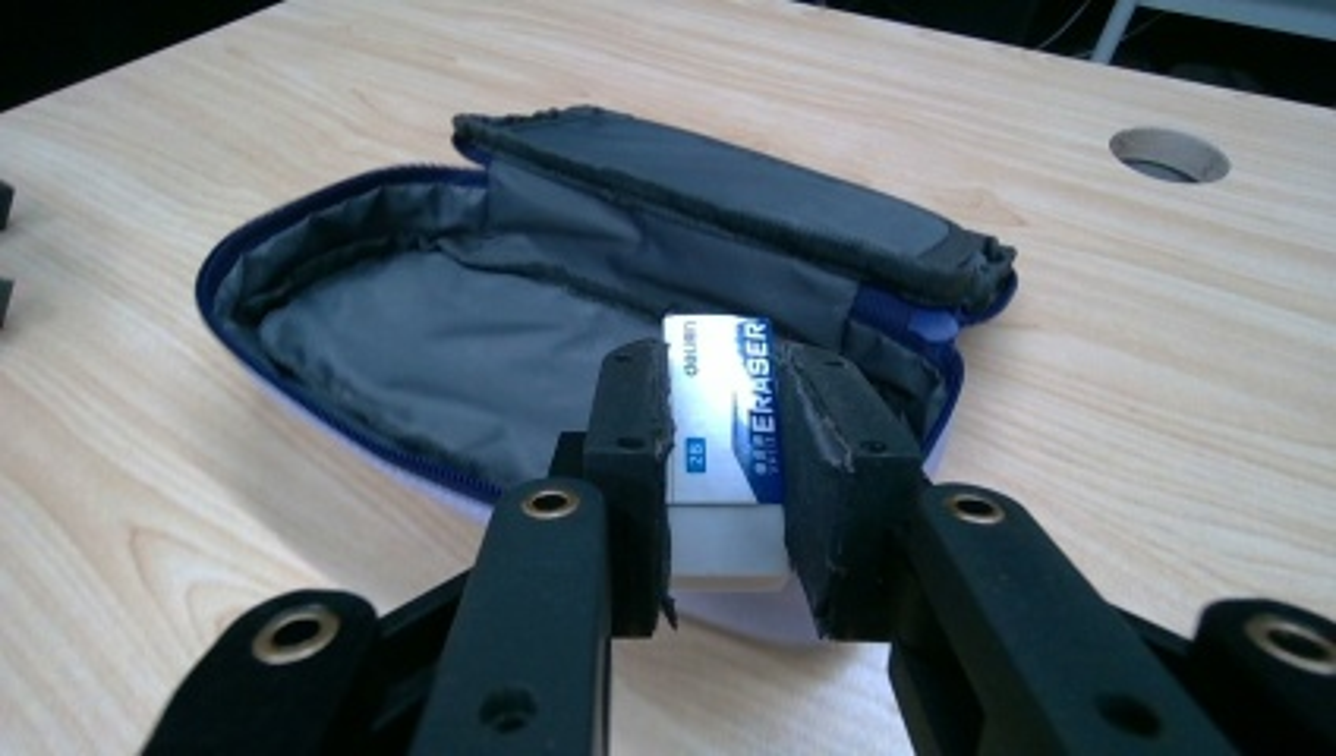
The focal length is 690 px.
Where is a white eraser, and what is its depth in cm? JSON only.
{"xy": [726, 461], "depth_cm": 9.5}
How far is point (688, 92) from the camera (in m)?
0.37
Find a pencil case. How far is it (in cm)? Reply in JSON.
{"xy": [430, 297], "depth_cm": 25.2}
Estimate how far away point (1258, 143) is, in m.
0.32
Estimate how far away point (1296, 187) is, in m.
0.30
